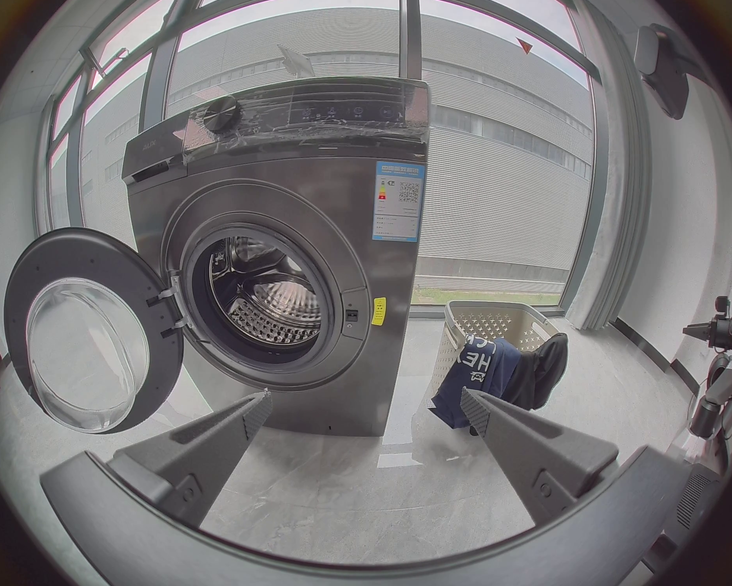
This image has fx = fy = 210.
(1) Who is nearer to the camera, point [425, 325] or point [451, 334]? Reply in plain English.
Solution: Checking point [425, 325] against point [451, 334], the one with less depth is point [451, 334].
(2) What distance is there between point [425, 325] and point [290, 425]? Reply in plain English.
Solution: The segment joining point [425, 325] and point [290, 425] has a length of 0.880 m.
(3) which is nearer, point [412, 110] or point [500, 213]
Reply in plain English.
Solution: The nearer to the camera, of point [412, 110] and point [500, 213], is point [412, 110].
(4) How much distance separates the camera from point [240, 220]? Reply in plain English.
Solution: From the lens, point [240, 220] is about 0.283 m away.
